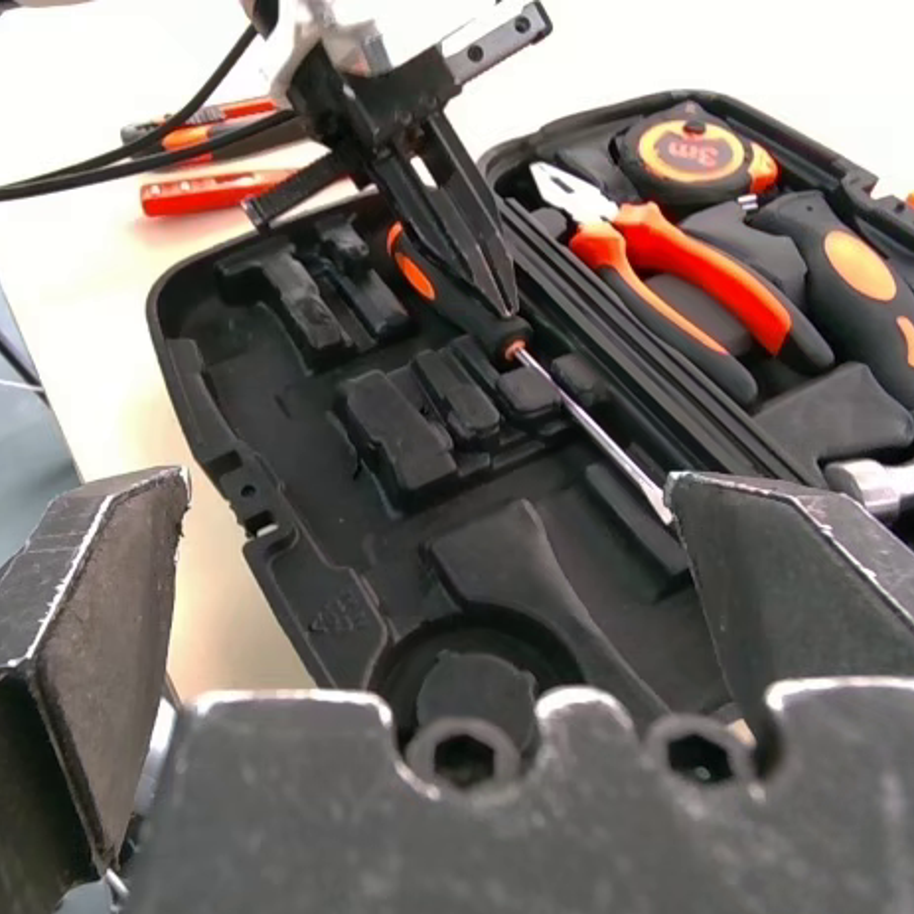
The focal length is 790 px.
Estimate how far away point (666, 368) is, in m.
0.261
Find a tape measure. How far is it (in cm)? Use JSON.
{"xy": [687, 162], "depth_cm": 32.9}
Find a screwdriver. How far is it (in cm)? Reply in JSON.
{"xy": [502, 336], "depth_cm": 27.9}
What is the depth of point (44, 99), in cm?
46.5
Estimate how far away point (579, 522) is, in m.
0.246
